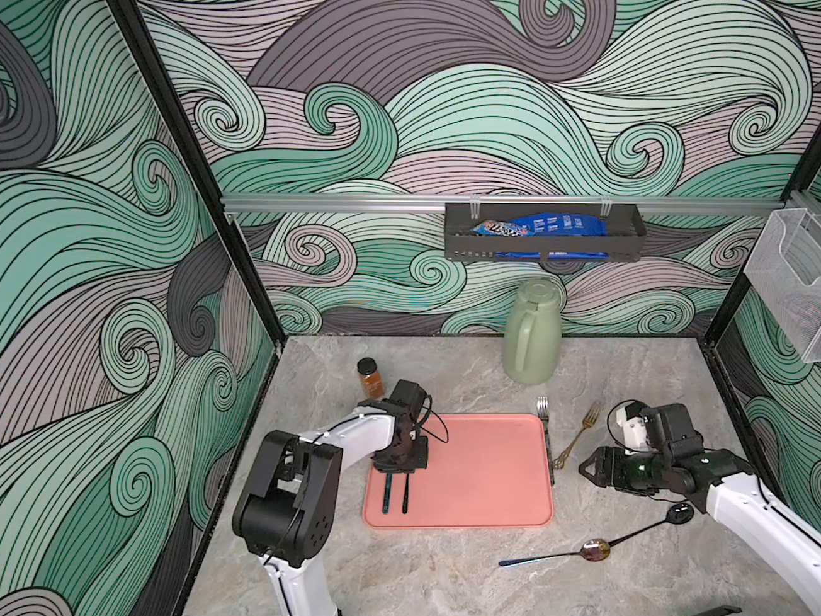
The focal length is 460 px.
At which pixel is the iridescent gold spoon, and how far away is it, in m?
(595, 550), 0.849 m
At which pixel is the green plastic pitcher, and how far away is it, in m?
(531, 351), 1.028 m
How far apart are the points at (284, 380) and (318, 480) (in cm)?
71.4
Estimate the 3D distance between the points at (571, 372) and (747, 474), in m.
0.610
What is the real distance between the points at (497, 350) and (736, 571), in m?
0.699
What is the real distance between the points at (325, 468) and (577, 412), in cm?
69.9
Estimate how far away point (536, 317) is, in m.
0.976
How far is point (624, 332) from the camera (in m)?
1.278
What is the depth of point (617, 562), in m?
0.858
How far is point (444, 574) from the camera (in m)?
0.841
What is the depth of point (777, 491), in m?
1.007
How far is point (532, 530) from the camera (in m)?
0.897
